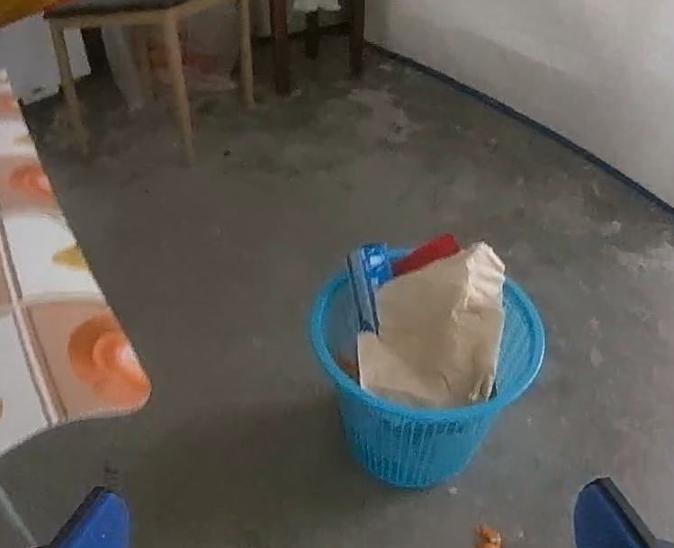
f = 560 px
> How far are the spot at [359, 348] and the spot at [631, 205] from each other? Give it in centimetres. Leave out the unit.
91.7
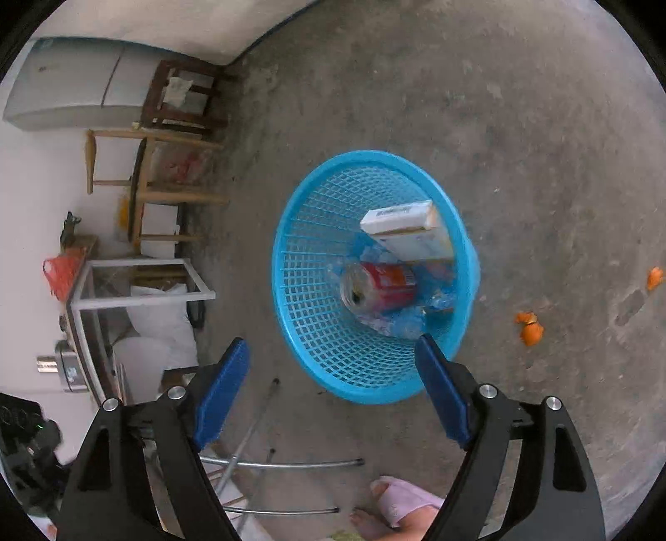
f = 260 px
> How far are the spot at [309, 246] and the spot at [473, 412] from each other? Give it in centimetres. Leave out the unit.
28.6
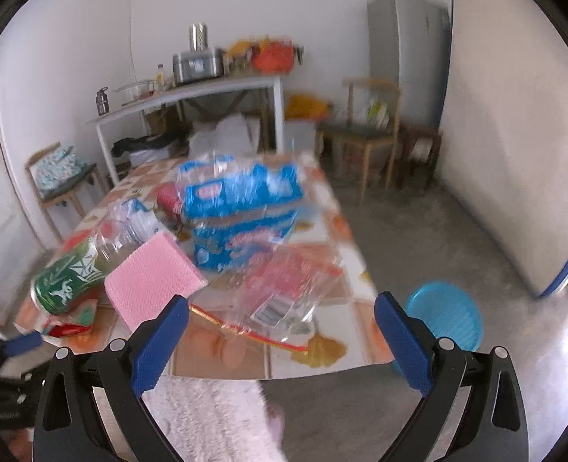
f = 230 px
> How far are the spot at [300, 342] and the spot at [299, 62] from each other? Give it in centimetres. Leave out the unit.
232.8
